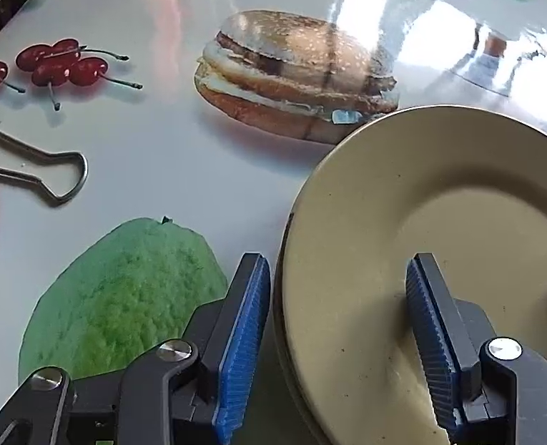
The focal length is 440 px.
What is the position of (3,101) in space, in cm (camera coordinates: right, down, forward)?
(-12.0, -4.7, 16.1)

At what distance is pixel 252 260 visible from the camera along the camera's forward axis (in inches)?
4.68

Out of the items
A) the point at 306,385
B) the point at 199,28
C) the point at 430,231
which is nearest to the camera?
the point at 306,385

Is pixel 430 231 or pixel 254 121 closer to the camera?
pixel 430 231

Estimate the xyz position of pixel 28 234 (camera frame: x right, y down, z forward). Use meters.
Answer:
(-0.087, 0.007, 0.139)

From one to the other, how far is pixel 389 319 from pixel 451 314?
3.1 cm

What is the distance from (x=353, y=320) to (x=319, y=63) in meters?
0.130

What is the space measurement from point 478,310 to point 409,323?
30 mm

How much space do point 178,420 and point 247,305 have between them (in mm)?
36

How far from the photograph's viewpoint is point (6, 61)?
0.560 ft

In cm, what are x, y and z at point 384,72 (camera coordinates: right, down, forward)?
(5.4, -7.3, 20.0)

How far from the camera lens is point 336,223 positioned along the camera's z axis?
124mm

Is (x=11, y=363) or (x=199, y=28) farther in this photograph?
(x=199, y=28)

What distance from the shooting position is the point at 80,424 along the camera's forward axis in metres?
0.072

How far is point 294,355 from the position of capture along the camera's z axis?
104 millimetres

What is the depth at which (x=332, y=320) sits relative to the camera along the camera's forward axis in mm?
112

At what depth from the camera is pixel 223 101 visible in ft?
0.584

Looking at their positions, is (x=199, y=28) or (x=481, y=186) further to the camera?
(x=199, y=28)

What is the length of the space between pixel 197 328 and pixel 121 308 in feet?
0.166

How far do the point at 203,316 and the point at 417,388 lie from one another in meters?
0.061

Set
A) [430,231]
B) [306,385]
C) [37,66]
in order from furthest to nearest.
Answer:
[37,66]
[430,231]
[306,385]

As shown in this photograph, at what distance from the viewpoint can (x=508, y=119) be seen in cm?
14.9

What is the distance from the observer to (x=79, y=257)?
0.456ft
